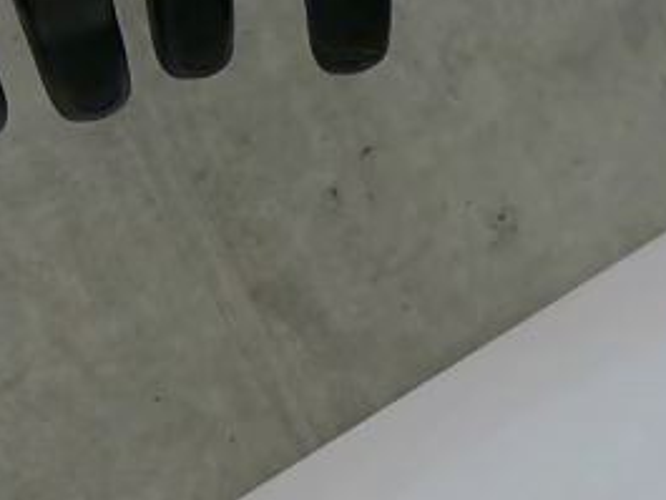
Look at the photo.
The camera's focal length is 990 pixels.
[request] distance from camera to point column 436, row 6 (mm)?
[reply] 750
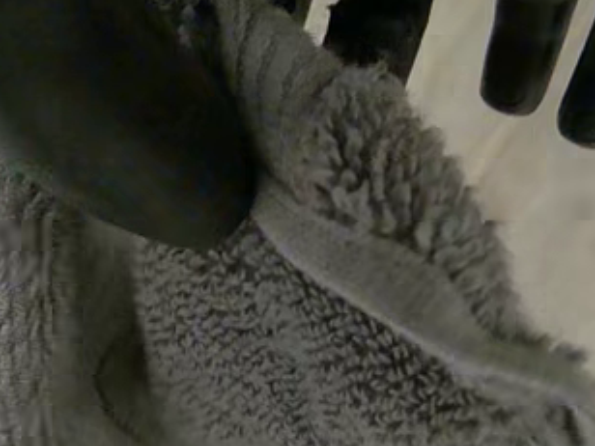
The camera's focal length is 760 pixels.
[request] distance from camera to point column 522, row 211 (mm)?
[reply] 634
